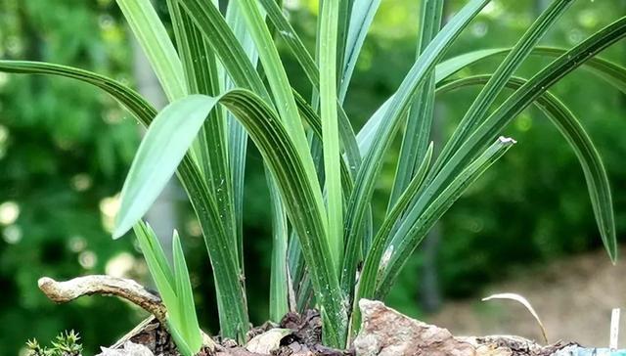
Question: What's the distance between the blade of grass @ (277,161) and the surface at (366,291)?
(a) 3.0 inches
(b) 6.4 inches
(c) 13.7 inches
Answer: (a) 3.0 inches

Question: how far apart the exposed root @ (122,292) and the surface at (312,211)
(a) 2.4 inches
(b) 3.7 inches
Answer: (b) 3.7 inches

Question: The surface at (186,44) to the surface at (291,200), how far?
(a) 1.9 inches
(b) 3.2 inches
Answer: (b) 3.2 inches

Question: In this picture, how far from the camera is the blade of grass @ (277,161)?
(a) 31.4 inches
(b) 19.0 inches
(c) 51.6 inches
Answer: (b) 19.0 inches

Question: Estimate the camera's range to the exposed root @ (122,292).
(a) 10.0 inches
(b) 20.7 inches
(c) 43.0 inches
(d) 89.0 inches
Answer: (b) 20.7 inches

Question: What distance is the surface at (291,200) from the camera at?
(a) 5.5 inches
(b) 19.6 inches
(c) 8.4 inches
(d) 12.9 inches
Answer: (b) 19.6 inches

